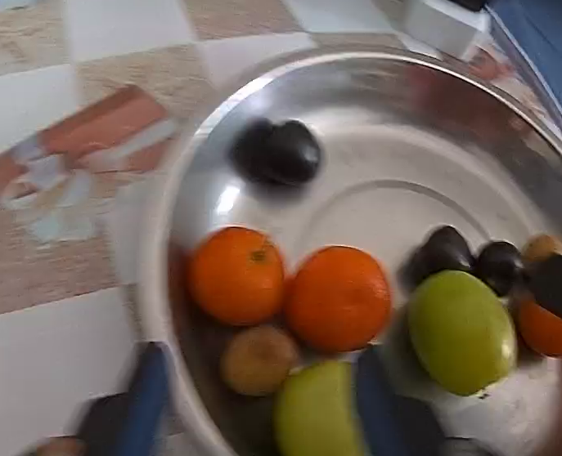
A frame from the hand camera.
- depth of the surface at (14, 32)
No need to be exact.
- ~23 centimeters
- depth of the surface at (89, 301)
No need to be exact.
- ~18 centimeters
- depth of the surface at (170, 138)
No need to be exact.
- ~22 centimeters
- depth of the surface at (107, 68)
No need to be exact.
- ~23 centimeters
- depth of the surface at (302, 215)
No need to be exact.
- ~22 centimeters
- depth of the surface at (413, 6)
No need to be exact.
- ~29 centimeters
